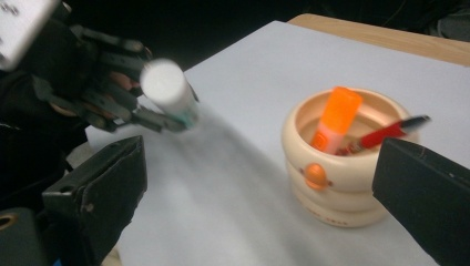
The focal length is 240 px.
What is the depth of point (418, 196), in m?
0.071
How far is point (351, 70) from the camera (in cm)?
39.0
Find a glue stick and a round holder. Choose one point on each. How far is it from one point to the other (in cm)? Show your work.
Glue stick: at (345, 100), depth ≈ 20.2 cm
Round holder: at (334, 193), depth ≈ 18.9 cm
Offset in the image plane ≈ 7.6 cm
Depth offset = 20.2 − 18.9 = 1.3 cm
Total distance = √(offset in the image plane² + depth offset²) = √(7.6² + 1.3²) = 7.7 cm
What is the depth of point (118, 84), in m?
0.222
